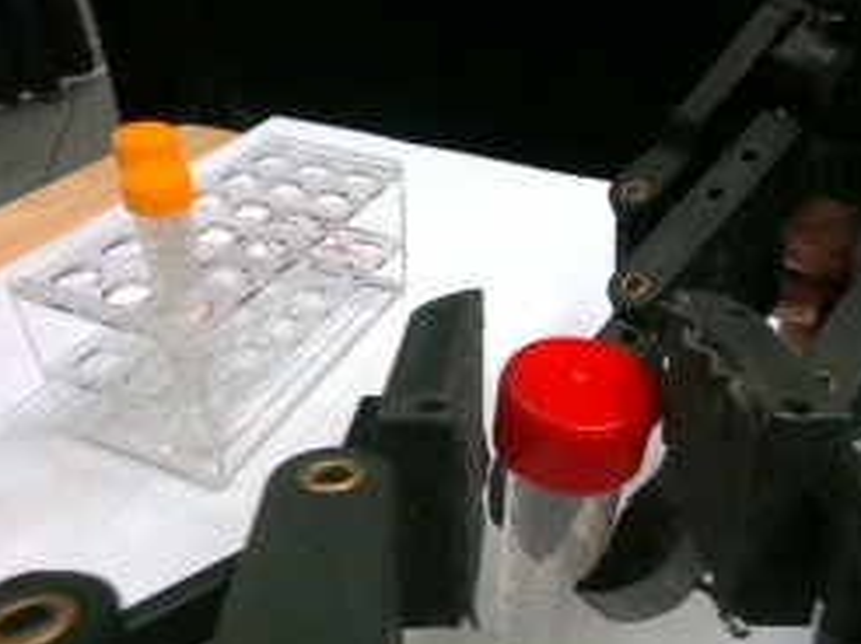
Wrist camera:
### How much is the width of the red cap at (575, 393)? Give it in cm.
2.0 cm

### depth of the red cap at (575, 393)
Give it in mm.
100 mm

